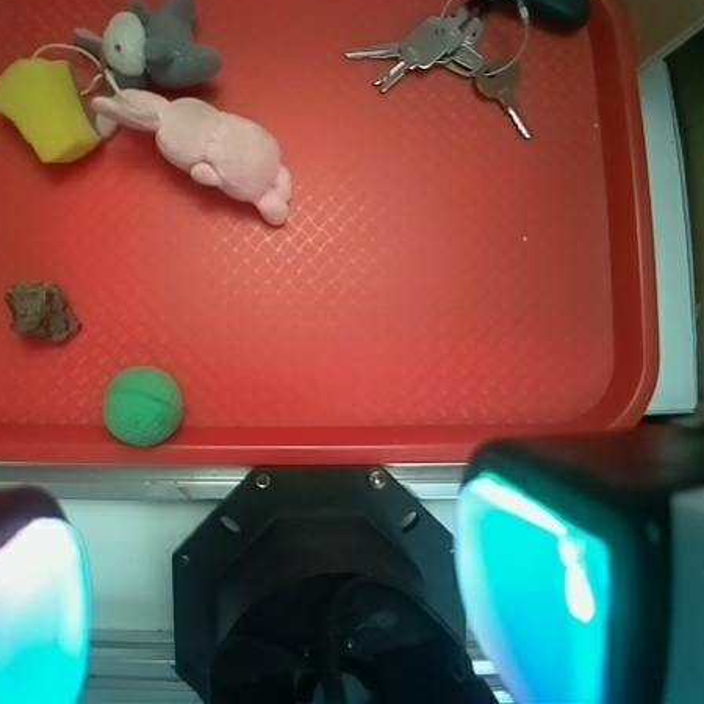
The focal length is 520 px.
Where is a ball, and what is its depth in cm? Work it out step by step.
Location: (144, 405)
Edges: (143, 366), (143, 446)
Apparent span = 446 - 366 = 80 px
True span ≈ 3.9 cm
Depth = focal length × true span / apparent span = 520 × 3.9 / 80 = 25.4 cm
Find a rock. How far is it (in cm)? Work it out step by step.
Location: (39, 312)
Edges: (36, 282), (50, 342)
Apparent span = √((50 - 36)² + (342 - 282)²) = 62 px
True span ≈ 3.1 cm
Depth = focal length × true span / apparent span = 520 × 3.1 / 62 = 26.0 cm
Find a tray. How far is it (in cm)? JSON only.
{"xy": [427, 266], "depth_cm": 27.9}
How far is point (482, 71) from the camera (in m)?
0.28
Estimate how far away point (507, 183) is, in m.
0.28
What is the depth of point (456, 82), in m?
0.28
